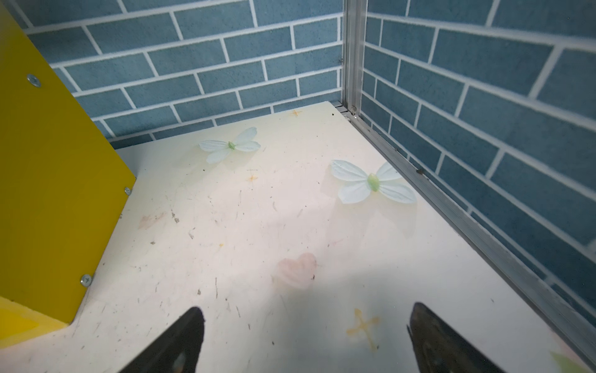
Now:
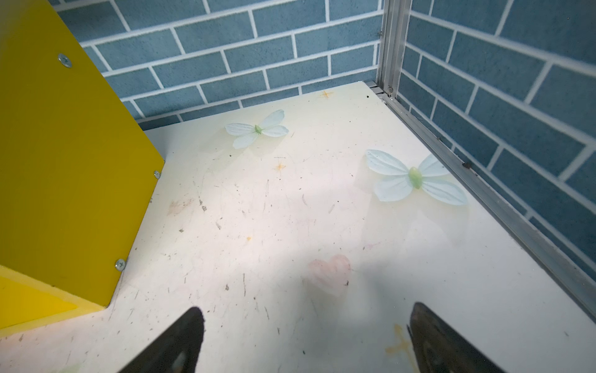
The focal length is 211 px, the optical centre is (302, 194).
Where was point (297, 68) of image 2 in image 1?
[268, 90]
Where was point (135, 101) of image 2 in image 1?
[105, 120]
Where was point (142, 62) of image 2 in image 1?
[114, 83]
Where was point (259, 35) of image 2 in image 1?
[231, 60]
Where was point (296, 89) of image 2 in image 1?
[268, 108]
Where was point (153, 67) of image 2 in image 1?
[125, 88]
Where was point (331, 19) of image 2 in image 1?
[297, 47]
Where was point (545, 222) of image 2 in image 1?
[481, 214]
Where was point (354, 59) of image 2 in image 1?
[320, 82]
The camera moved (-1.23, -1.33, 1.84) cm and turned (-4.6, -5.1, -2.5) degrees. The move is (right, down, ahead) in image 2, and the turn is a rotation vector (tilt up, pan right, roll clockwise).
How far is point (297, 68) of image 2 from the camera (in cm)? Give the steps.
Match in image 1: (268, 90)
Lens distortion: small, but non-square pixels can throw off triangulation
Depth ≈ 39.7 cm
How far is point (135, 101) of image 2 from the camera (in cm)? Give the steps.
Match in image 1: (105, 120)
Lens distortion: small
Without the rotation = (105, 120) rotated by (4.6, 5.1, 2.5) degrees = (136, 99)
Shift in y = 99 - 101 = -2 px, too small to triangulate
Depth ≈ 38.8 cm
